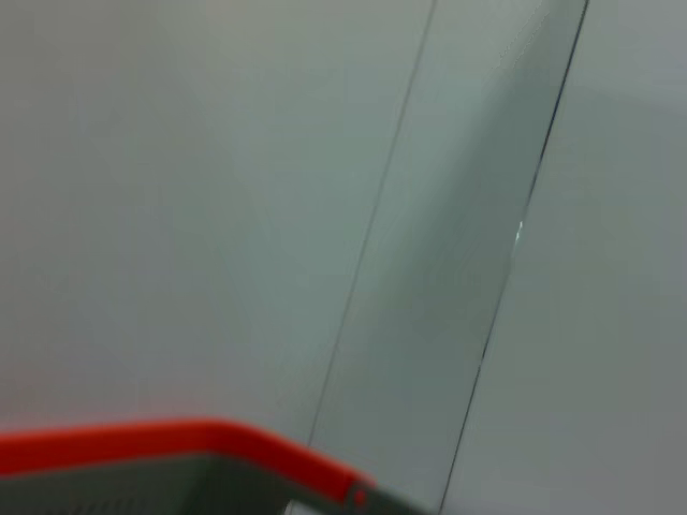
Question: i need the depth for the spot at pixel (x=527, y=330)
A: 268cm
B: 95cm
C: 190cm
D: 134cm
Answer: B

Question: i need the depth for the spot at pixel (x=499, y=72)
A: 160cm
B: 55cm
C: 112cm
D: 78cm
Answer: D

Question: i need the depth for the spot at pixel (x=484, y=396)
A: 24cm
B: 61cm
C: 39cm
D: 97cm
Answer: D

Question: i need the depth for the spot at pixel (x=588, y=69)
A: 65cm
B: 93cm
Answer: B

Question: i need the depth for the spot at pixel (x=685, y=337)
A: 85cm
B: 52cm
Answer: A

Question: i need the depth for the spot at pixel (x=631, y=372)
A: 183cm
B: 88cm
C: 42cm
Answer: B

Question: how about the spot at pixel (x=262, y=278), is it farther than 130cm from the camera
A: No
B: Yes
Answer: A

